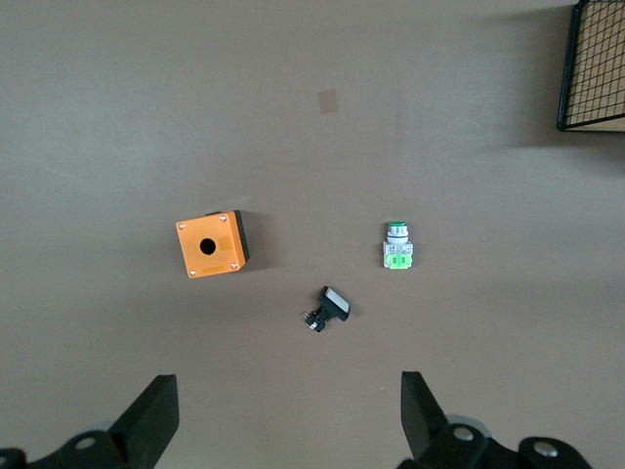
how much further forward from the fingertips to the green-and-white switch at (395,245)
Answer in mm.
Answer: 363 mm or so.
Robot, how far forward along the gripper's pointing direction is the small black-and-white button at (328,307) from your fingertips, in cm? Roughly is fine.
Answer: About 36 cm.
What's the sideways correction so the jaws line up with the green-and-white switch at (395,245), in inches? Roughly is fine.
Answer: Maybe 5 in right.
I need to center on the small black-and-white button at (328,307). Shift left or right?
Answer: Right, no doubt.
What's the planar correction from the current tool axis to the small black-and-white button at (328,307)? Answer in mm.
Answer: Go 28 mm right and 66 mm down.
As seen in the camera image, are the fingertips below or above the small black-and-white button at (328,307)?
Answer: In the camera image, the fingertips are below the small black-and-white button at (328,307).
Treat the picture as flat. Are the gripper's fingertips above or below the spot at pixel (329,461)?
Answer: In the picture, the gripper's fingertips are above the spot at pixel (329,461).
